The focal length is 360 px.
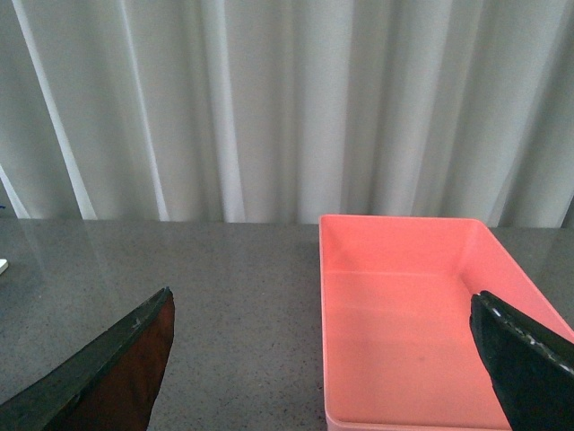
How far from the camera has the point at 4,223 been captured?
73.6 cm

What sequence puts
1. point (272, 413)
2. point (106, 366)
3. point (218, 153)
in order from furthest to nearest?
1. point (218, 153)
2. point (272, 413)
3. point (106, 366)

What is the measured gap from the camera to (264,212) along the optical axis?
2.398 ft

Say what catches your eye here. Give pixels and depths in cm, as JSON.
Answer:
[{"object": "bin", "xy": [404, 313], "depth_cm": 49.6}]

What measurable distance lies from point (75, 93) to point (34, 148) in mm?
168

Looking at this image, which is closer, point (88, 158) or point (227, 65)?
point (227, 65)

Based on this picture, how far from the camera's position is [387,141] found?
0.66 metres

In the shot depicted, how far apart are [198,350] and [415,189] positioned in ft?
1.53

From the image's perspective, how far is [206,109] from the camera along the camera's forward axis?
0.65m

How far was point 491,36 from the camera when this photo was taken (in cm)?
56.3

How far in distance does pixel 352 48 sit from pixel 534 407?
0.57m

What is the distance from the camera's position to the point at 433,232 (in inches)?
21.19

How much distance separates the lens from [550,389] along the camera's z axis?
0.07 metres

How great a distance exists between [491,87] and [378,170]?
0.23 m

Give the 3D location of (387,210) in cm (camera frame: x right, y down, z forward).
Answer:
(20.0, -1.9, 71.1)

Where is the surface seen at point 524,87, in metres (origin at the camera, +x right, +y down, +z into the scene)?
(0.378, -0.211, 0.563)

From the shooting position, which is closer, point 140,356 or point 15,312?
point 140,356

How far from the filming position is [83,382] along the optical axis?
0.212ft
